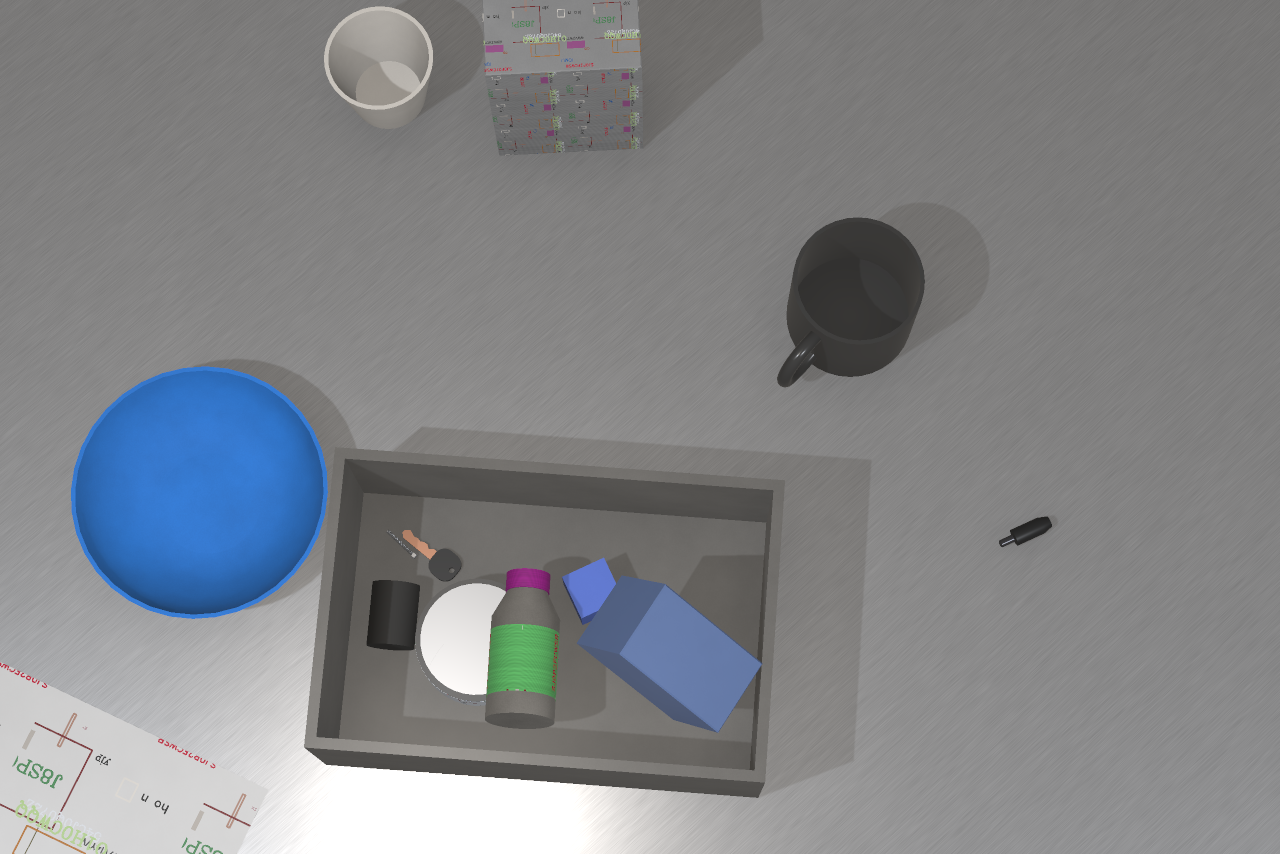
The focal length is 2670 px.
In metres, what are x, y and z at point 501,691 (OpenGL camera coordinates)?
(-0.092, -0.176, -1.772)

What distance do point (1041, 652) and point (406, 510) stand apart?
457 millimetres

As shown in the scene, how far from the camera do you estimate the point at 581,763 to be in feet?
5.675

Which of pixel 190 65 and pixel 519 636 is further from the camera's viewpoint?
pixel 190 65

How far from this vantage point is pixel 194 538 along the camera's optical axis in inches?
74.07

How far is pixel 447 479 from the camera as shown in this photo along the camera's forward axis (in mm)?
1818

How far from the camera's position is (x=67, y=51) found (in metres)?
1.965

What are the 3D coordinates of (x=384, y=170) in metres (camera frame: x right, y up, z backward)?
(-0.186, 0.187, -1.944)

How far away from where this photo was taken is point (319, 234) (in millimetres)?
1934

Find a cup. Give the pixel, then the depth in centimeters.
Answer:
[380, 65], 195.7 centimeters

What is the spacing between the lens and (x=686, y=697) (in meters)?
1.717

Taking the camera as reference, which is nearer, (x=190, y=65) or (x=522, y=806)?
(x=522, y=806)

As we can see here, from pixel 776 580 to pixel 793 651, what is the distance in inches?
4.92

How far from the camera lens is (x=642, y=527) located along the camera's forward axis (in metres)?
1.882

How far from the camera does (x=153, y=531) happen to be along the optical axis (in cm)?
188.2

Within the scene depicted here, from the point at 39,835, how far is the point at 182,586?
0.196 metres

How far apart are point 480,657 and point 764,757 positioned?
8.70 inches

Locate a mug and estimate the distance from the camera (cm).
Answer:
(852,299), 191.6 cm
